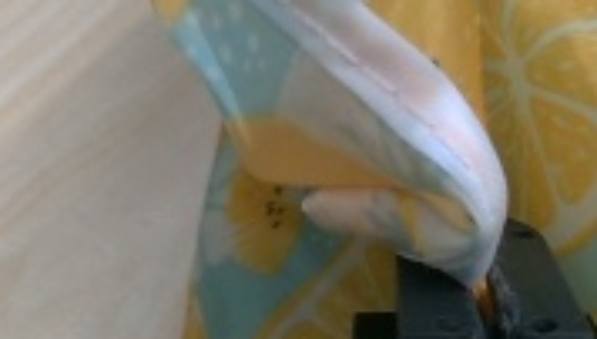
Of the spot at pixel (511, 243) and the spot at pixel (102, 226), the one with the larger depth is the spot at pixel (102, 226).
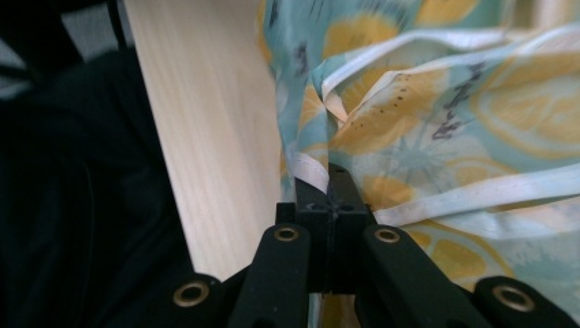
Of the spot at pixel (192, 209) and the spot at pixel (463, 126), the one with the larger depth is the spot at pixel (192, 209).
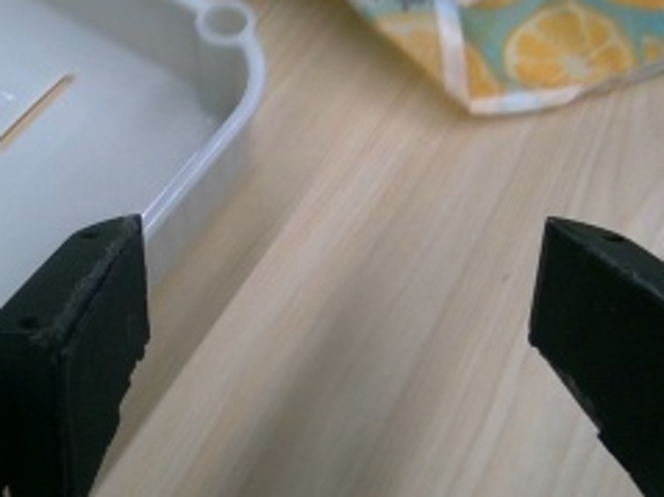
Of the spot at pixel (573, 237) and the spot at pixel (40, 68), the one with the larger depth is the spot at pixel (40, 68).
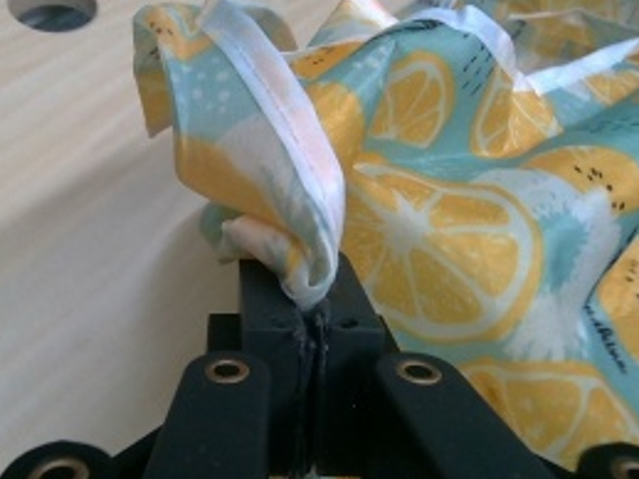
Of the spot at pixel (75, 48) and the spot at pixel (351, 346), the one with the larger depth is the spot at pixel (75, 48).
